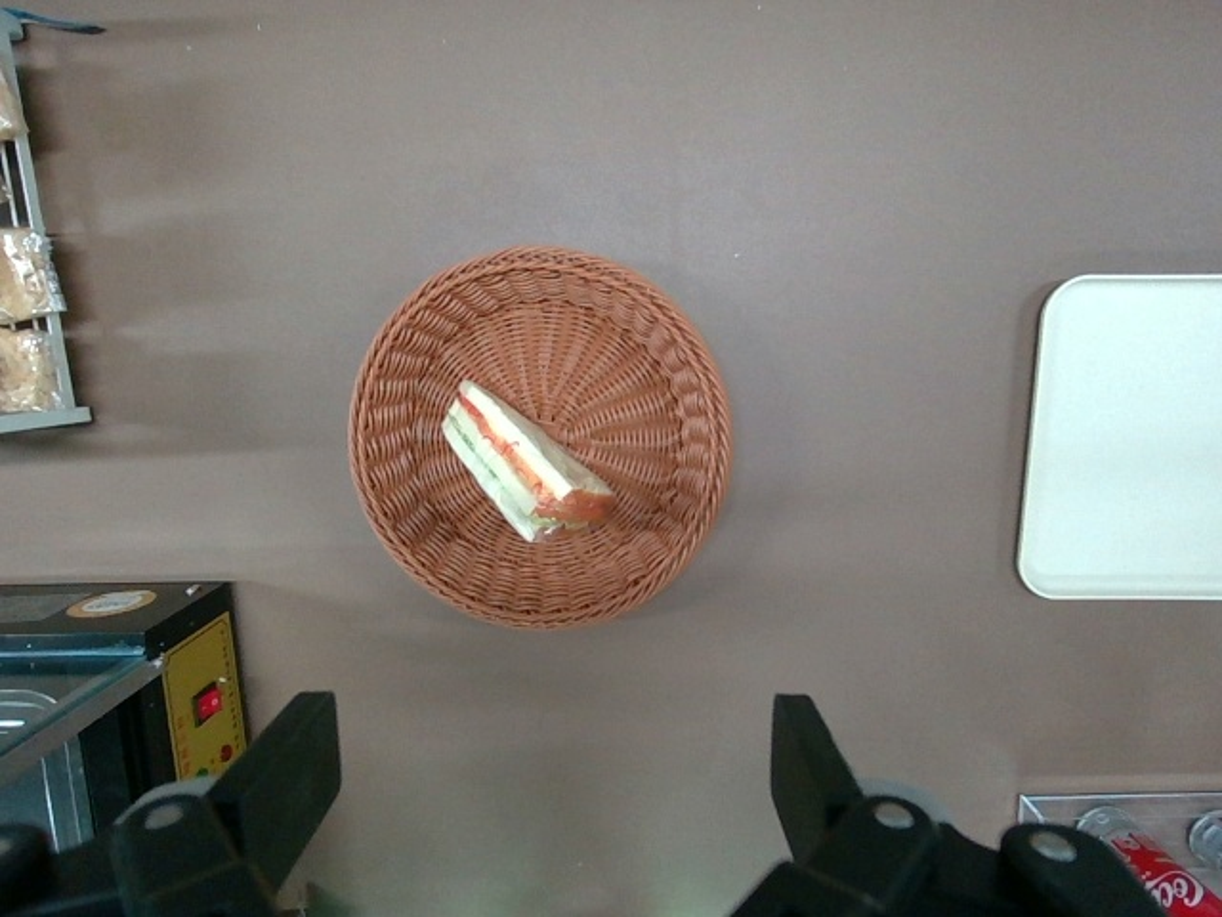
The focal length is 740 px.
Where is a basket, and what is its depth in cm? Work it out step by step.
Pixel: (638, 325)
Opposite edges: (405, 303), (675, 573)
Apparent span = sqrt((675 - 405)^2 + (573 - 303)^2) = 382 px
Physical span ≈ 29.0 cm
Distance = focal length * physical span / apparent span = 740 * 29.0 / 382 = 56.2 cm
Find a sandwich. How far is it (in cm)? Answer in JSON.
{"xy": [522, 465], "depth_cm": 52.2}
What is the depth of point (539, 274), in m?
0.556
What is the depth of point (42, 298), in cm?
58.1
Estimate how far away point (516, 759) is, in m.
0.668
